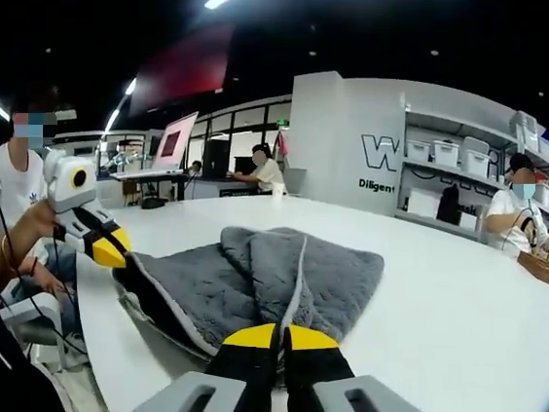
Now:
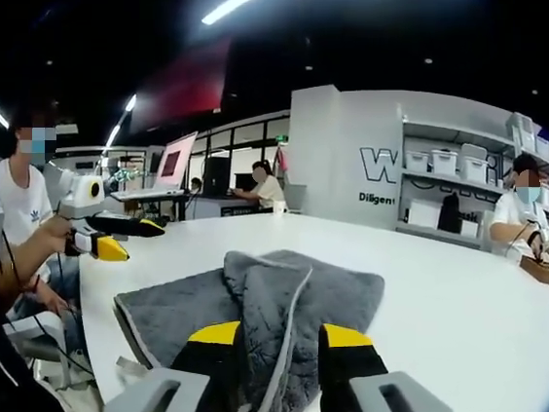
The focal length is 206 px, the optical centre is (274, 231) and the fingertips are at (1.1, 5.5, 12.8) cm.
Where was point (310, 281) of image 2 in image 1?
[309, 256]
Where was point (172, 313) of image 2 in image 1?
[173, 282]
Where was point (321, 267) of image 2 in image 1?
[321, 244]
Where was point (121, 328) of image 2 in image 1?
[119, 301]
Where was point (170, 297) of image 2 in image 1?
[172, 268]
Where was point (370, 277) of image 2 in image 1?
[369, 255]
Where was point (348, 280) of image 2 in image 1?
[348, 258]
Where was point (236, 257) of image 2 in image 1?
[234, 230]
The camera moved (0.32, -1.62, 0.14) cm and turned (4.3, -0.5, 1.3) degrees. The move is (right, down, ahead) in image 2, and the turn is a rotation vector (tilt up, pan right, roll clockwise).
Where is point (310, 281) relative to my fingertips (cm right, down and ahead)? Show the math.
In image 1: (309, 256)
Lens distortion: too large to triangulate
Estimated depth ≈ 29.8 cm
Right of the camera ≈ 5.3 cm
Down from the camera ≈ 7.4 cm
Offset = (right, down, depth) - fingertips = (5.3, 7.4, 29.8) - (1.1, 5.5, 12.8) = (4.2, 1.9, 17.0) cm
Between the fingers? no
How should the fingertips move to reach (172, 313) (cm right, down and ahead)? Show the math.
In image 1: (173, 282)
Lens distortion: too large to triangulate
Estimated depth ≈ 19.6 cm
Right of the camera ≈ -11.3 cm
Down from the camera ≈ 9.0 cm
Offset = (right, down, depth) - fingertips = (-11.3, 9.0, 19.6) - (1.1, 5.5, 12.8) = (-12.4, 3.5, 6.8) cm
Between the fingers? no
